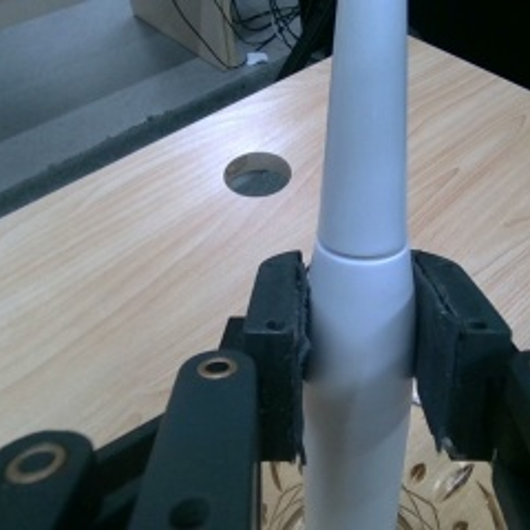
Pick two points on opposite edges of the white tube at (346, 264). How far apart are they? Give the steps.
Physical span ≈ 1.8 cm
Edge pixels: (312, 263), (409, 267)
Span in pixels = √((409 - 312)² + (267 - 263)²) = 97 px
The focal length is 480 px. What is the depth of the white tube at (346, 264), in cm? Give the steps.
Distance from the camera = focal length · physical span / span in pixels = 480 · 1.8 / 97 = 8.9 cm
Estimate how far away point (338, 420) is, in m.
0.10
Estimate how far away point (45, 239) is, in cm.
31.5
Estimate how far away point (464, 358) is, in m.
0.07
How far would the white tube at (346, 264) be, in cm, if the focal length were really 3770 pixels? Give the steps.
Distance from the camera = focal length · physical span / span in pixels = 3770 · 1.8 / 97 = 70.0 cm
